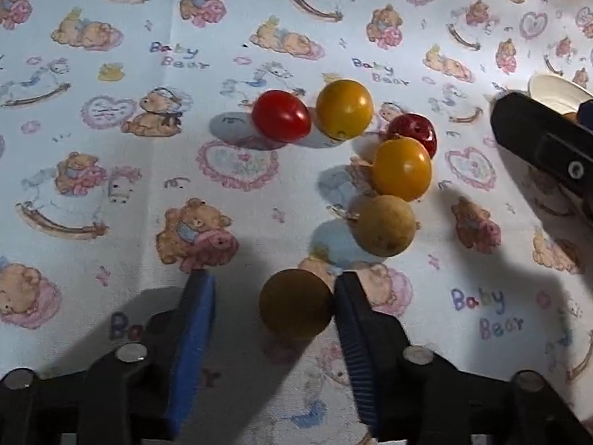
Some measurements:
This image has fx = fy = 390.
**Question:** Let me know the depth of the yellow tomato at 343,108. Use centimetres. Just the number.
**Answer:** 17.6

**Question:** Of the two, the bear-print cloth at 36,185 and the brown ball at 294,301, which is closest to the camera?
**Answer:** brown ball

**Question:** What's the red tomato at 280,117's width? Use centimetres. Just the number.
**Answer:** 2.6

**Question:** The brown ball at 294,301 to the bear-print cloth at 36,185, how far? Use centimetres. Just the number.
**Answer:** 11.6

